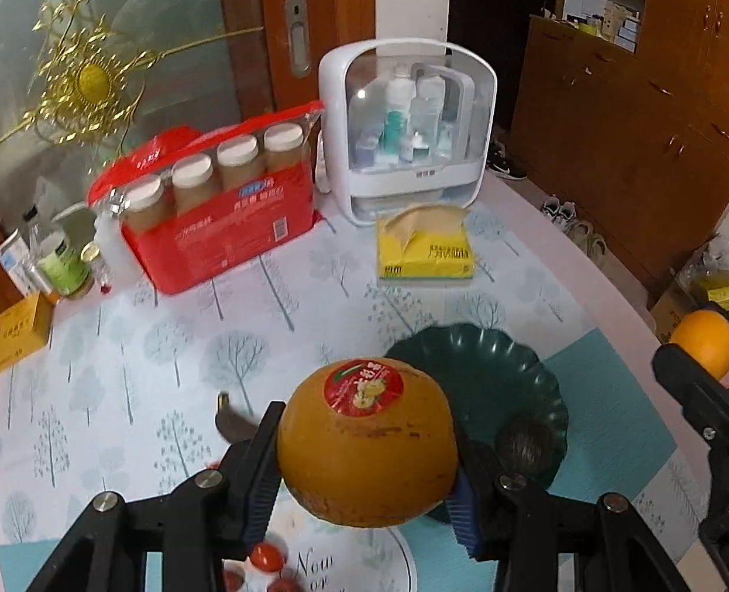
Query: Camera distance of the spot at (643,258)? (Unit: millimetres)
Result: Approx. 1427 millimetres
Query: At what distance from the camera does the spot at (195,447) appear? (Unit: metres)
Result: Approx. 0.349 metres
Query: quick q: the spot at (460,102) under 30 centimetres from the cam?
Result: No
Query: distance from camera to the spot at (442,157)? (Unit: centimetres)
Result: Approx. 51.7 centimetres
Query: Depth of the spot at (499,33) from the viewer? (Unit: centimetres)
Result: Approx. 199.7 centimetres
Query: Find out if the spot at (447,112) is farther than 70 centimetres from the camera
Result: No
